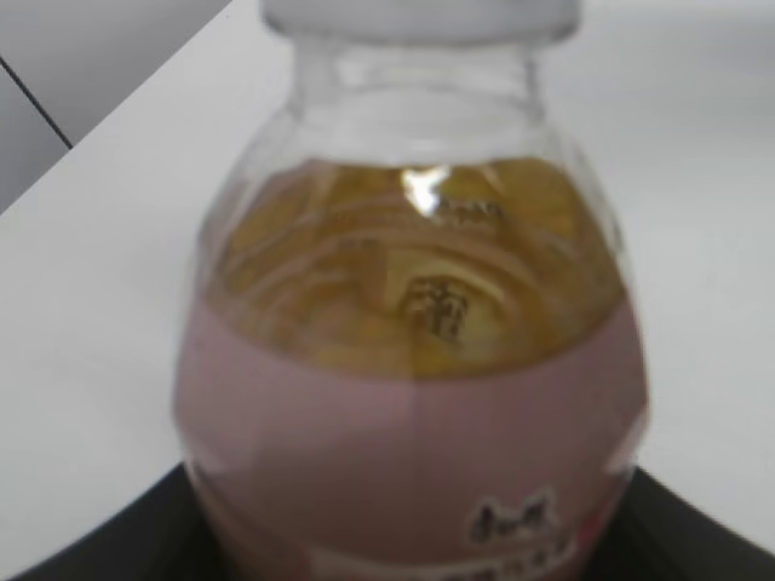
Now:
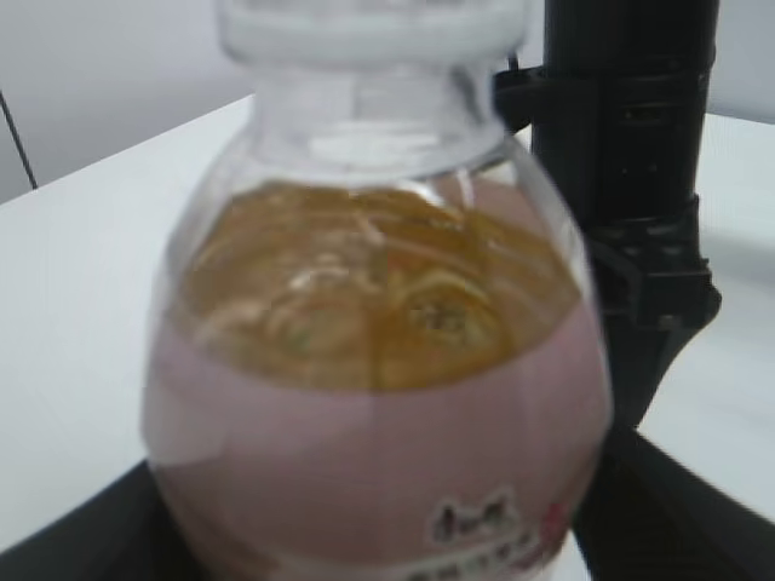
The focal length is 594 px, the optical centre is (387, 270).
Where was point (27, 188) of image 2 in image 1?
[62, 147]
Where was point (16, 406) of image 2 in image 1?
[123, 365]
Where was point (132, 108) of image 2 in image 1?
[131, 39]
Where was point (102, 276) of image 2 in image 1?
[157, 228]
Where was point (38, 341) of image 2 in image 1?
[122, 303]
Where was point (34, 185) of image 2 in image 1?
[67, 143]
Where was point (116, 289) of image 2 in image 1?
[174, 238]
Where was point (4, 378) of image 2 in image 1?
[104, 343]
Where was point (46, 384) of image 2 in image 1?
[142, 341]
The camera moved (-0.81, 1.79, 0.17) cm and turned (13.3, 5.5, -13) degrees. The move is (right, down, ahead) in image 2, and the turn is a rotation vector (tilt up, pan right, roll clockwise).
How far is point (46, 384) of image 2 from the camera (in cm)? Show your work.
Same point in image 1: (142, 341)
Lens distortion: small
Corrected for the turn = (142, 341) rotated by (-13.3, -5.5, 13) degrees = (32, 422)
Disparity in y = 422 - 384 = 38 px
Pixels from centre = 422 - 270 = 152 px
Depth = (focal length * move down - pixels from centre * move ahead) / disparity = (594 * 1.79 - 152 * 0.17) / 38 = (1063.26 - 25.84) / 38 = 1037.42 / 38 = 27.3 cm
